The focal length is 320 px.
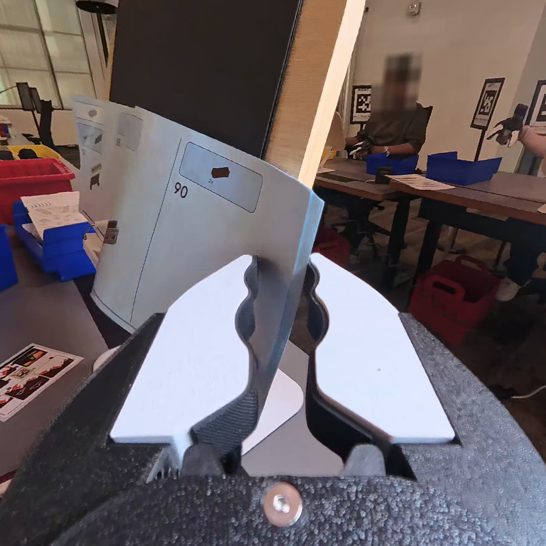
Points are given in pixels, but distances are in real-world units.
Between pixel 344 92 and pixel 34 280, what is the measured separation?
16.560ft

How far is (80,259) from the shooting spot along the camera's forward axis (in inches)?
22.87

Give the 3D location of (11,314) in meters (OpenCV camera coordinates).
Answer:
(-0.387, 0.062, 0.490)

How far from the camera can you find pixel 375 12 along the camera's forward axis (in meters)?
4.231

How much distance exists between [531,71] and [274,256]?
4790mm

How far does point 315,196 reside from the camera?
121 mm

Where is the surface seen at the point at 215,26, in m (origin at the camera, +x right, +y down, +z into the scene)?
(-0.031, -0.134, 0.178)

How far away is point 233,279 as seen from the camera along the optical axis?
0.110m

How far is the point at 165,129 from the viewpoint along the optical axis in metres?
0.179

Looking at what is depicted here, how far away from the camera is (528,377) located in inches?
54.76

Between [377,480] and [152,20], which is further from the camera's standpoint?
[152,20]

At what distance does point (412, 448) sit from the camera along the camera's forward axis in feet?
0.196

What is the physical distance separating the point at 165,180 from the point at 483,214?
139.9 cm

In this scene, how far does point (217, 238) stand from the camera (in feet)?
0.521

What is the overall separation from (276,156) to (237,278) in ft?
0.212

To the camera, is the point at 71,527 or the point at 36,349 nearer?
the point at 71,527

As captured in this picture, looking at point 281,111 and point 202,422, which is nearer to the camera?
point 202,422
